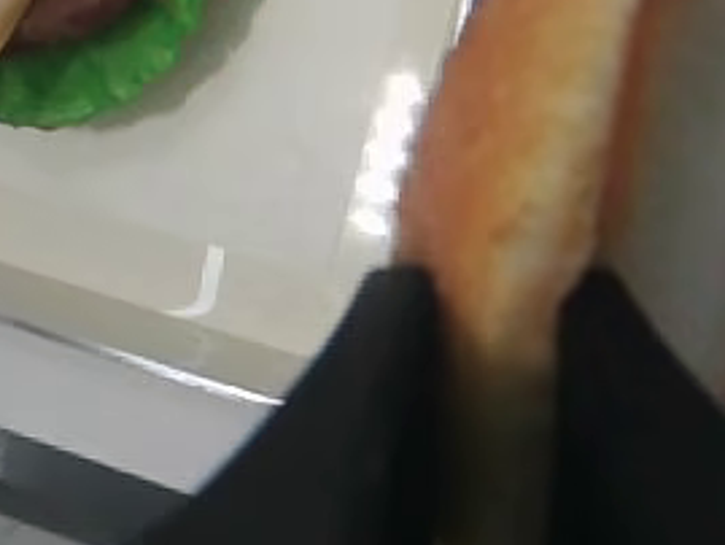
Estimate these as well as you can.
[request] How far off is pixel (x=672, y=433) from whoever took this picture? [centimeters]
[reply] Approximately 8.9cm.
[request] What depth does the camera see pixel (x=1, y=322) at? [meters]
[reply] Depth: 0.400m.
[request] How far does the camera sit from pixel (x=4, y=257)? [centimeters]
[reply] Maybe 41.7cm.
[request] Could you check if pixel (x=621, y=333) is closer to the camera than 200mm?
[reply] yes
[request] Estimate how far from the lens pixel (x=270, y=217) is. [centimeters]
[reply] Estimated at 39.4cm.
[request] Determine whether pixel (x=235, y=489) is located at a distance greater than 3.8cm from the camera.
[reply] yes
